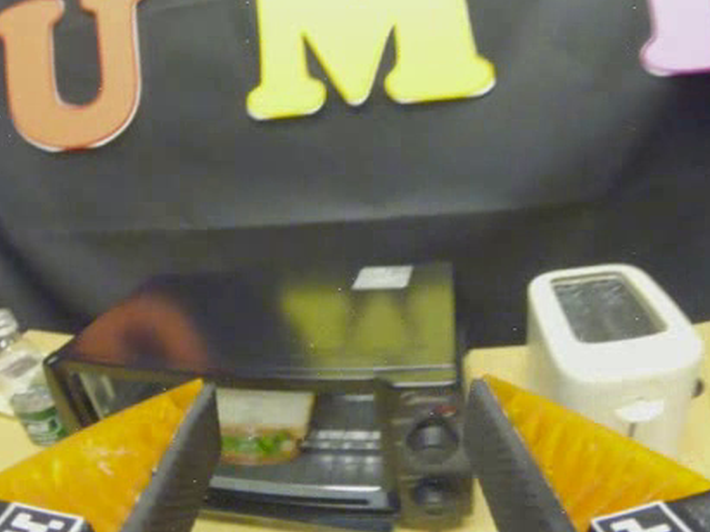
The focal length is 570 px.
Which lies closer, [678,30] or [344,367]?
[344,367]

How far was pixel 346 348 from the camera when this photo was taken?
16.80 inches

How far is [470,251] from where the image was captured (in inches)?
30.93

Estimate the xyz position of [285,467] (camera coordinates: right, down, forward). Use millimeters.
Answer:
(-61, 219, 495)

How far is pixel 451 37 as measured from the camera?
68.8 cm

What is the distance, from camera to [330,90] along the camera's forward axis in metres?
0.742

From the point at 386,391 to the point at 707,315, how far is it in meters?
0.657

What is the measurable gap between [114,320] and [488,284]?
0.516 m

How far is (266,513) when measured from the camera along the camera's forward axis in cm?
43.8

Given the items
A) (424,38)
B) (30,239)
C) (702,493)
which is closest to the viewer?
(702,493)

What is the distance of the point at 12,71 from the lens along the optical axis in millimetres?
788

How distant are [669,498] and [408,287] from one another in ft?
1.480

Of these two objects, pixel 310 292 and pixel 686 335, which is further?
pixel 310 292

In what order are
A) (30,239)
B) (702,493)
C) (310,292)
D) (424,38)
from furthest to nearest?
(30,239) > (424,38) > (310,292) > (702,493)

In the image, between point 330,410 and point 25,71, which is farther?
point 25,71

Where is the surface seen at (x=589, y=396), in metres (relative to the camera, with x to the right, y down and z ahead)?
(0.184, 0.123, 0.404)

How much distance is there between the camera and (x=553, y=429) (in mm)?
124

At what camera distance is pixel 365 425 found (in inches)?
21.58

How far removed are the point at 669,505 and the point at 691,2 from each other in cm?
80.8

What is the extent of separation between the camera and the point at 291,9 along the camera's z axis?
0.704 meters

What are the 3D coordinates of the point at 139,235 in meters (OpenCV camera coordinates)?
(-0.350, -0.047, 0.858)

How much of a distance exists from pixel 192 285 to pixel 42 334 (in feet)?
1.753

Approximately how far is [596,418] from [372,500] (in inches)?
7.72
